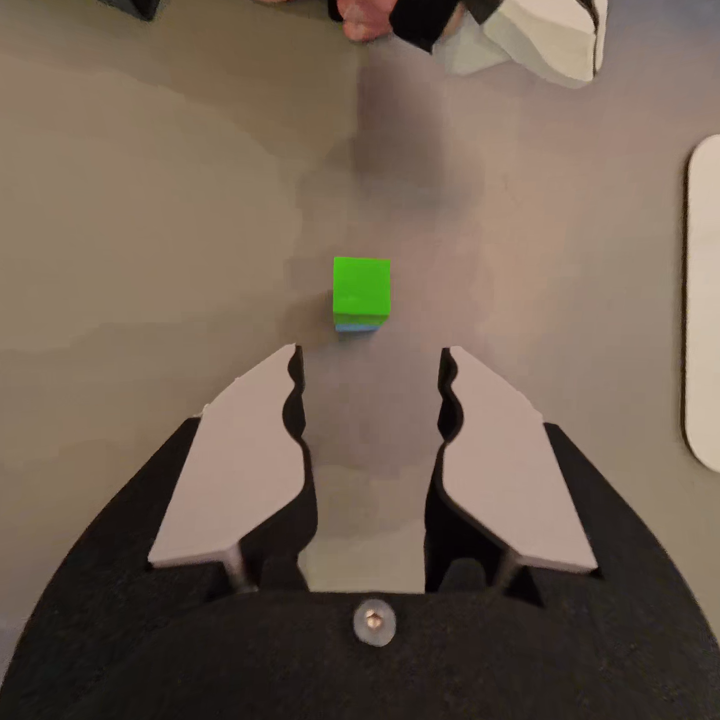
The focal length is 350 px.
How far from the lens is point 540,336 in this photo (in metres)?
0.218

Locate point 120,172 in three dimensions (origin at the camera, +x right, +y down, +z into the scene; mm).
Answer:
(-128, -101, 203)

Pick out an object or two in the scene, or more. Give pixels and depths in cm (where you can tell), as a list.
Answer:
- grey table (133,230): 20.1 cm
- green foam cube (361,287): 15.8 cm
- light blue foam cube (356,328)

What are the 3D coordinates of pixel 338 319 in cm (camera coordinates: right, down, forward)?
(-0.9, -1.9, 17.3)

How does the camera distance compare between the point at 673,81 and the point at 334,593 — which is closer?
the point at 334,593

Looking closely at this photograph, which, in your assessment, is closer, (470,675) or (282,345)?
(470,675)

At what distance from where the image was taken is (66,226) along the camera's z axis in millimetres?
198

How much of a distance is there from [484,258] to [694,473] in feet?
0.644

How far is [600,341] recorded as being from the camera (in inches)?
8.72

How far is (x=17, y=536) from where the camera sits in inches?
7.07

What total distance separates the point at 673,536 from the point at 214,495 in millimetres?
285

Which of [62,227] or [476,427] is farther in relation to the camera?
[62,227]

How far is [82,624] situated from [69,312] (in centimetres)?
19.1

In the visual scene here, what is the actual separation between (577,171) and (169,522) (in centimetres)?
28.6

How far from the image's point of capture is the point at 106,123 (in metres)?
0.205

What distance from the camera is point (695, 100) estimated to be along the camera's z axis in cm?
24.4

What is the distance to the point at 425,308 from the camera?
0.213 meters

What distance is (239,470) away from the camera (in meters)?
0.076
